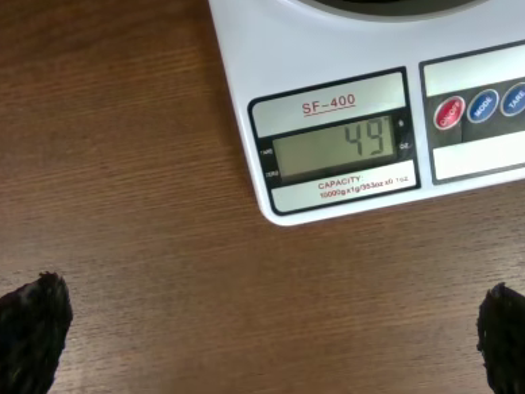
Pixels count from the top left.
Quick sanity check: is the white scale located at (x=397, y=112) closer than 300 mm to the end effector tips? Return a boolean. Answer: true
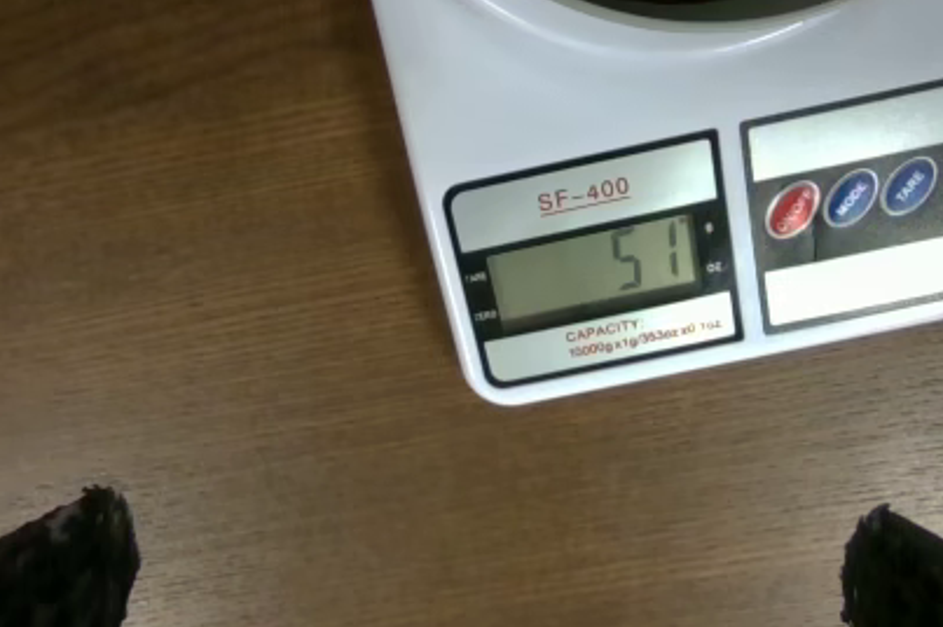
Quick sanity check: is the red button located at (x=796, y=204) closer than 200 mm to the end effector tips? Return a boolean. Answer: true
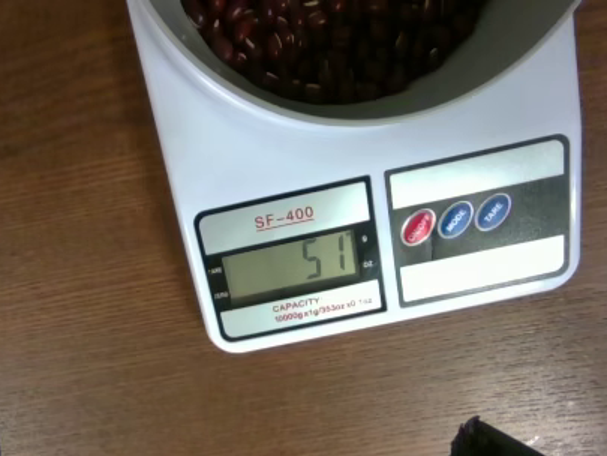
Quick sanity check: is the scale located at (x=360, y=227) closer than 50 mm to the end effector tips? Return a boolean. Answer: false
